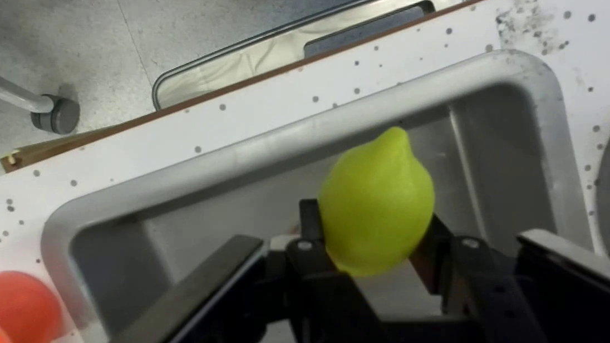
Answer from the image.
1. Q: distance between the spot at pixel (40,171) and the spot at pixel (84,263) (inches)? Just the number.
2.0
2. In this picture, how far from the camera is the lemon toy seen at (379,203) (inches)? Just the number.
5.3
3. The spot at pixel (525,171) closer than the spot at pixel (84,263)? (yes/no)
Yes.
4. How far away from the viewer does the spot at pixel (249,110) sit (inches)? Just the number.
7.5
